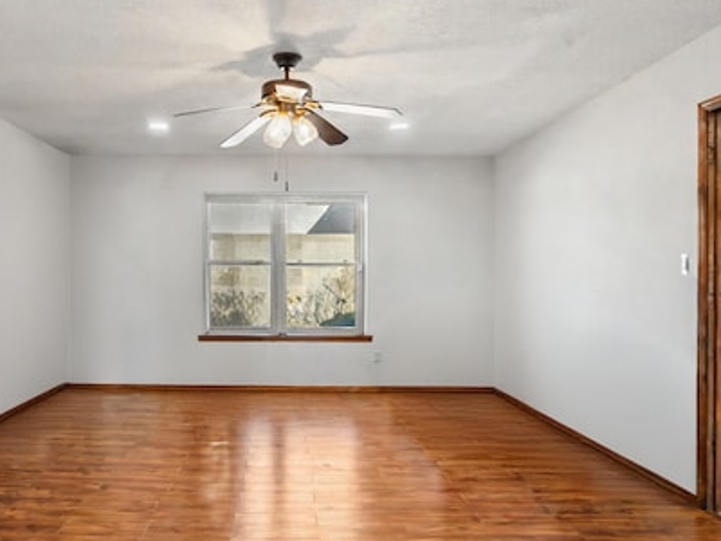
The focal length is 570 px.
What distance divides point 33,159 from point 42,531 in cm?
346

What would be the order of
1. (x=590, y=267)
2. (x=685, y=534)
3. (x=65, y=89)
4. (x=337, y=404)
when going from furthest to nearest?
(x=337, y=404), (x=590, y=267), (x=65, y=89), (x=685, y=534)

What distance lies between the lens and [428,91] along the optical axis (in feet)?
12.9

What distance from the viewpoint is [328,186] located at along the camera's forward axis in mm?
5883

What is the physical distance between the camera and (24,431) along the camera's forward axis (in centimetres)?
400

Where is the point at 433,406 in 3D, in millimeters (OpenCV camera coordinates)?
(645, 1268, 5434)

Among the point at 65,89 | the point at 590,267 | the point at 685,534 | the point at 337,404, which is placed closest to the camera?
the point at 685,534

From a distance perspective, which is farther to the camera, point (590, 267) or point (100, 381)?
point (100, 381)

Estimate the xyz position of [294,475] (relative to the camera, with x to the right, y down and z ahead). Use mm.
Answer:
(-413, 1244, 3418)

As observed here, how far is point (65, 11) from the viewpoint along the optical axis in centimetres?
250

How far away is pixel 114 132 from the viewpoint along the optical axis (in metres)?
4.66

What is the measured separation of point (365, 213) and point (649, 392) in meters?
3.14

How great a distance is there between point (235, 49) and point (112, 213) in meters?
3.18

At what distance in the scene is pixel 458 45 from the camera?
3181 mm

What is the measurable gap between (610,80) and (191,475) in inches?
142

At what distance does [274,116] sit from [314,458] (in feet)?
7.21

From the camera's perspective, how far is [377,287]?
19.5 feet

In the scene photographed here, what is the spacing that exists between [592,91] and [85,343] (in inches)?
196

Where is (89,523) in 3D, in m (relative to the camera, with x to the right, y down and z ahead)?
(-1.33, 1.24, 2.61)

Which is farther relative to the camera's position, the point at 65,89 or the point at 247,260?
the point at 247,260

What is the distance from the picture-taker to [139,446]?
150 inches

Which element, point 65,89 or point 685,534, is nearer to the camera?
point 685,534

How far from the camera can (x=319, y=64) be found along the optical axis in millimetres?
3319
